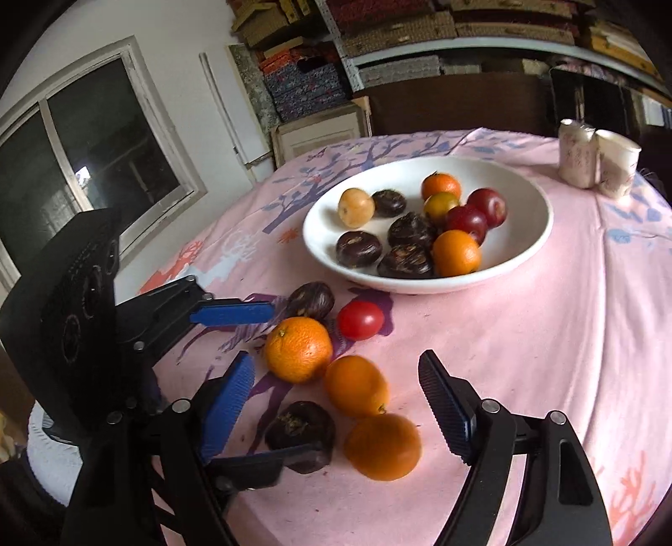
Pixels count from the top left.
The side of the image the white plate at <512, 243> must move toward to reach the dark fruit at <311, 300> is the left.
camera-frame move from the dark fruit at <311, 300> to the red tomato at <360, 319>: 0.04 metres right, 0.01 metres down and 0.03 metres back
